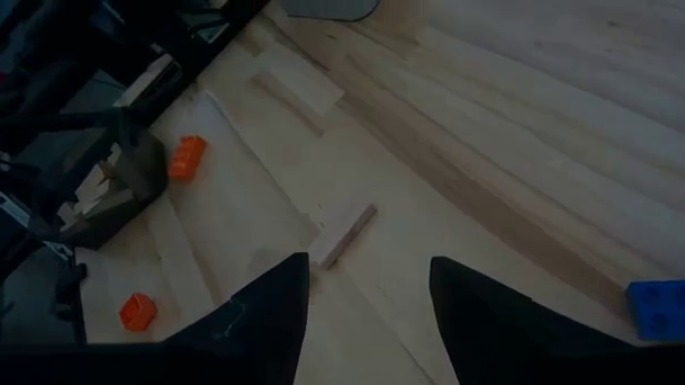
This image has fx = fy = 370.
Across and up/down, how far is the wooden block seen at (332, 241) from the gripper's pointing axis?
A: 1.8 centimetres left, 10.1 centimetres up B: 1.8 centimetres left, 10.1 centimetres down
B: 1.8 centimetres left, 10.1 centimetres down
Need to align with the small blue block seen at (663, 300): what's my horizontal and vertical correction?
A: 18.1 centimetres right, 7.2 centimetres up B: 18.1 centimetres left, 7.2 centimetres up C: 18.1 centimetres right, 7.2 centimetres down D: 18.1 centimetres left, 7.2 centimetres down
C: 18.1 centimetres right, 7.2 centimetres down
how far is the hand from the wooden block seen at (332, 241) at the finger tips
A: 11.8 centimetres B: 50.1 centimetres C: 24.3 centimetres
C: 24.3 centimetres
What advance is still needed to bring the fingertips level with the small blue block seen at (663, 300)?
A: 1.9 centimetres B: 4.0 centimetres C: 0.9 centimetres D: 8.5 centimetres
D: 8.5 centimetres
